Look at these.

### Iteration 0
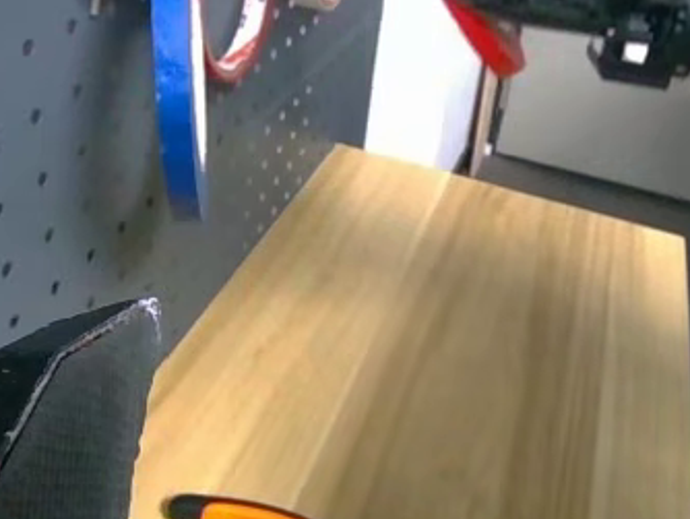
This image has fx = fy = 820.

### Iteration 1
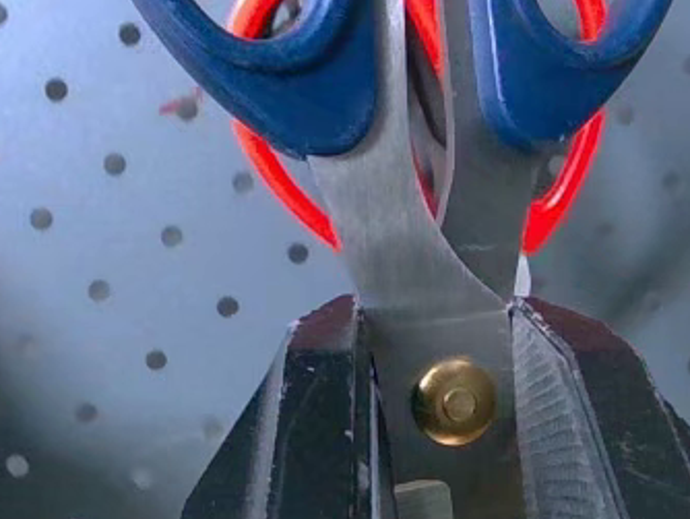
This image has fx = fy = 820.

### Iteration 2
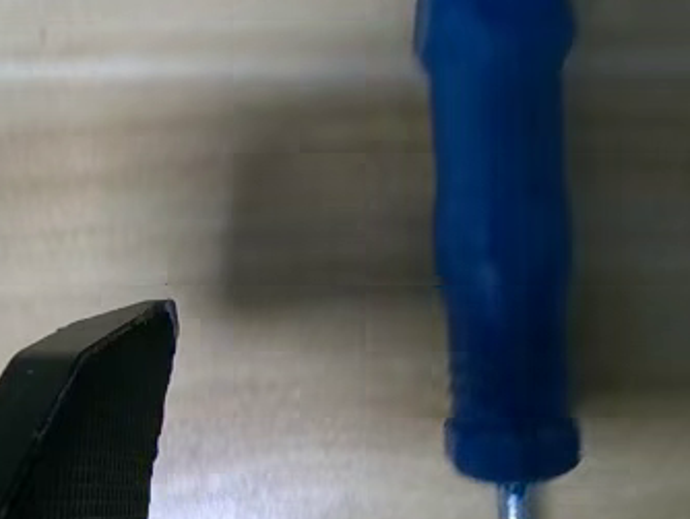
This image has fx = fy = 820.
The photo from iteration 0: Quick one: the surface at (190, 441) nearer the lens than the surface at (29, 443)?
nope
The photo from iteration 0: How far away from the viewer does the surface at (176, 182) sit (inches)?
around 12.5 inches
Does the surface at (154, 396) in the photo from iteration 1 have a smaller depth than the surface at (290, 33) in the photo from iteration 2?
nope
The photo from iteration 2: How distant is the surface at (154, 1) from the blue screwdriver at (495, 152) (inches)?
around 2.3 inches
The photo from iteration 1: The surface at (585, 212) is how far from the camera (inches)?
around 9.6 inches
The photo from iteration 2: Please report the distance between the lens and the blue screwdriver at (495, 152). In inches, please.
around 4.2 inches
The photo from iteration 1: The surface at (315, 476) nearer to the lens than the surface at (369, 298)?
yep
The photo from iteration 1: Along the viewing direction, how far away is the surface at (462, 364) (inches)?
around 3.8 inches
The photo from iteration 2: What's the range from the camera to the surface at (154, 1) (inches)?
around 5.0 inches
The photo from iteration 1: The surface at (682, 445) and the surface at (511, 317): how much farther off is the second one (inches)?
around 1.0 inches
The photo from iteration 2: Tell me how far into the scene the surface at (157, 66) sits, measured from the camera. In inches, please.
around 5.0 inches
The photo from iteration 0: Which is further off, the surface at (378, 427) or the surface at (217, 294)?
the surface at (217, 294)
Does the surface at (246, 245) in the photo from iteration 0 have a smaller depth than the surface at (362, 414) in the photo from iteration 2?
nope
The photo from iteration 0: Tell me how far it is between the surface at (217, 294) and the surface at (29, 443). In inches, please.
around 16.8 inches
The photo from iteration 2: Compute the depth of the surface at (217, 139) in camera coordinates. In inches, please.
around 5.0 inches
